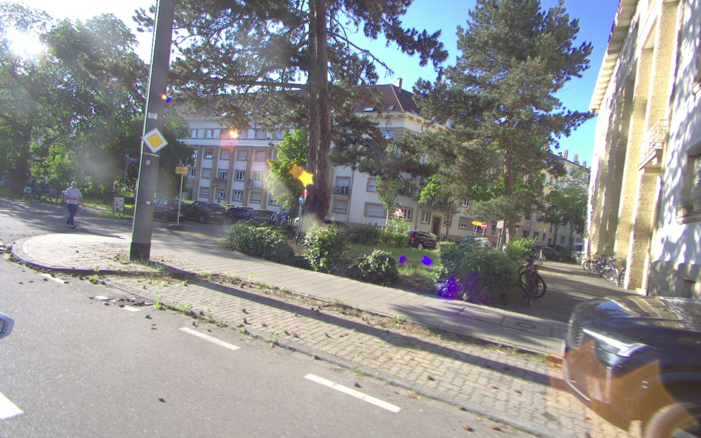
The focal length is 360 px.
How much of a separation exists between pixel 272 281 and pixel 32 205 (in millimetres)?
23936

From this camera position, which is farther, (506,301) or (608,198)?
(608,198)

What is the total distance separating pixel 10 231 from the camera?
11.1 metres

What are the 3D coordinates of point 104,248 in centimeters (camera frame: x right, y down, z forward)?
(-649, 48, 945)

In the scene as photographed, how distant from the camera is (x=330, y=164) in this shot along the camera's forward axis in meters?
12.0

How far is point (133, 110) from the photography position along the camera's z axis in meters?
31.9

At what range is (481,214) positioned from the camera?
2324 cm

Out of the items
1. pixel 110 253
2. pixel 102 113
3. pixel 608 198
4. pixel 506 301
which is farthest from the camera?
pixel 102 113

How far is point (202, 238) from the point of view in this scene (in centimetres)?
1504

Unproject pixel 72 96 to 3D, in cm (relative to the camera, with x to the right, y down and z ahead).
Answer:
(-2079, -945, 2683)

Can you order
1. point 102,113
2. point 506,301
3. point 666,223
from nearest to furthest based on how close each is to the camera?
point 506,301
point 666,223
point 102,113

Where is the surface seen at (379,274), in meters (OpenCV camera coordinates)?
(0.64, 1.03, 8.37)

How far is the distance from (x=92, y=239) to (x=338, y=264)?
7730mm

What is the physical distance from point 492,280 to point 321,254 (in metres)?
4.20

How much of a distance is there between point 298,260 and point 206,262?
2.30 metres

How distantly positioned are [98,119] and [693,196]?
36.0 m

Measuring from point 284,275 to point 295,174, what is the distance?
2695 centimetres

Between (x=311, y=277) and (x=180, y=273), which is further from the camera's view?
(x=311, y=277)

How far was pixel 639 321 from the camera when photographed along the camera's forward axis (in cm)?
295

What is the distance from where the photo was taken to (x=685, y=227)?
868 centimetres

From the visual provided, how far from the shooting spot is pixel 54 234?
38.9 ft

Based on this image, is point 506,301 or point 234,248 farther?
point 234,248

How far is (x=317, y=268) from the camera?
9.35 m
